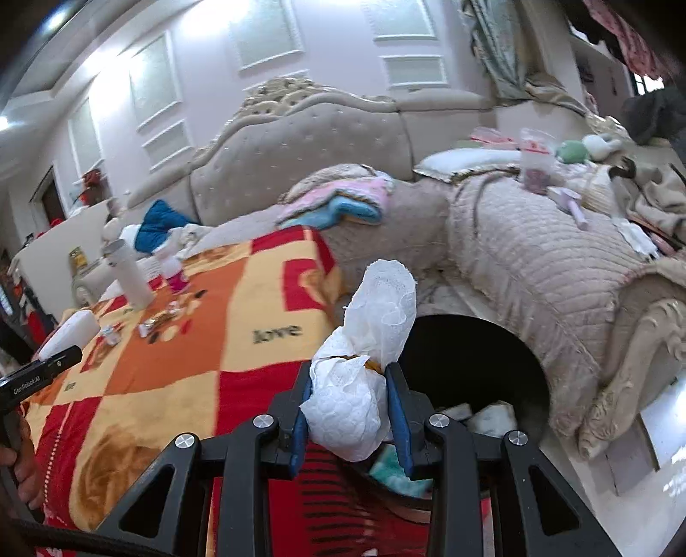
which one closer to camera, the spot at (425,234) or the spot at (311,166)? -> spot at (425,234)
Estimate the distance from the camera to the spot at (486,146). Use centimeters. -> 114.3
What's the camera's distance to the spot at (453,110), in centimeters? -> 132.9
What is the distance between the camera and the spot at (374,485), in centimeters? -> 15.6
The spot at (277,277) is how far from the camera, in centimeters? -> 40.9
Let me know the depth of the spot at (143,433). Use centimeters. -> 19.7
